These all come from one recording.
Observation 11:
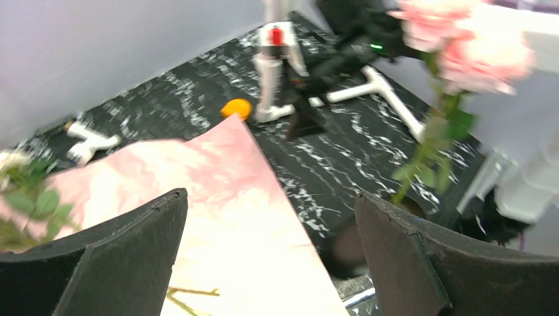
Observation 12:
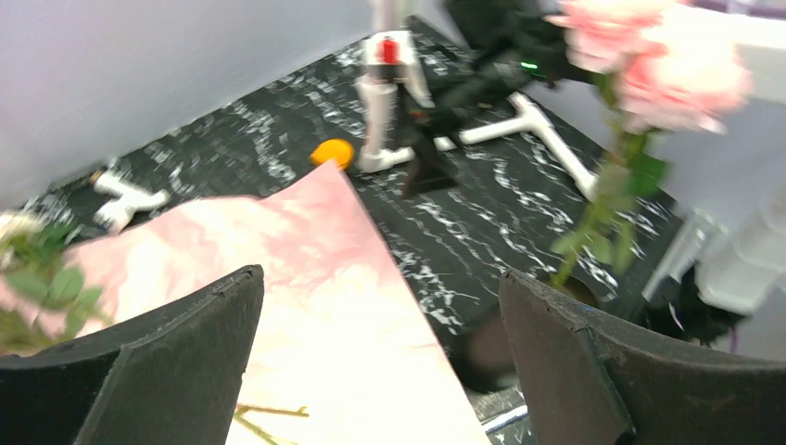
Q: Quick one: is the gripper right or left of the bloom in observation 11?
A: Left.
